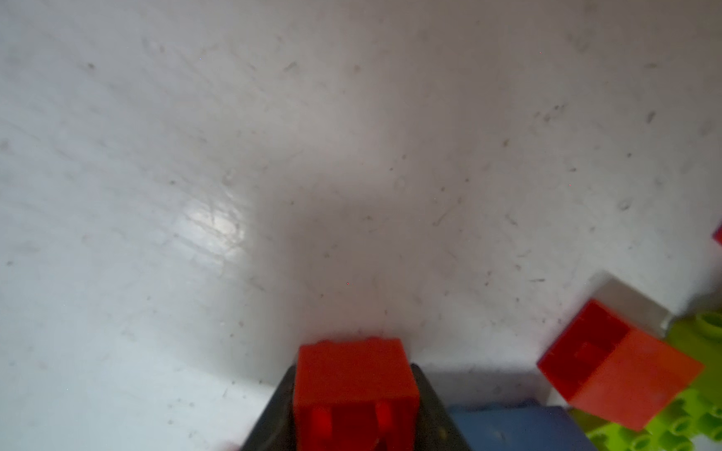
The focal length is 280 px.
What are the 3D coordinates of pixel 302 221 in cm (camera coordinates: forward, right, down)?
(7.8, -1.7, -0.1)

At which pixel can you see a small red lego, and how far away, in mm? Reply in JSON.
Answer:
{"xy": [354, 388], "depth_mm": 76}

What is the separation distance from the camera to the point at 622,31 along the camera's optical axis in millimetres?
72

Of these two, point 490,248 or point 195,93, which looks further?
point 490,248

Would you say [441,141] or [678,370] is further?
[678,370]

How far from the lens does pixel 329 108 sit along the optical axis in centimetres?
6.9

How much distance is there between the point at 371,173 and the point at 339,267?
28mm

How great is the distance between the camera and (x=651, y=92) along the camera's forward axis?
0.259 feet

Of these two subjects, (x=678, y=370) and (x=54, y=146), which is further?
(x=678, y=370)

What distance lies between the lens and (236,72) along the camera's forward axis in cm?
6.3

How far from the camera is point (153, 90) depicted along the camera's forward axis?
0.062 metres

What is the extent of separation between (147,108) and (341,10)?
5.0 cm

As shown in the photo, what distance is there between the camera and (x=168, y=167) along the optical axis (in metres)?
0.068

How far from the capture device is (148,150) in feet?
0.216

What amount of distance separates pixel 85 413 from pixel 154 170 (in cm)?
8.4

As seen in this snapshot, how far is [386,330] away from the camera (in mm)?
95

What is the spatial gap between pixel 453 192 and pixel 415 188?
0.011 metres

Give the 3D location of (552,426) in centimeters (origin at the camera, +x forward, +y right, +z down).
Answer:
(10.5, 6.9, 6.7)
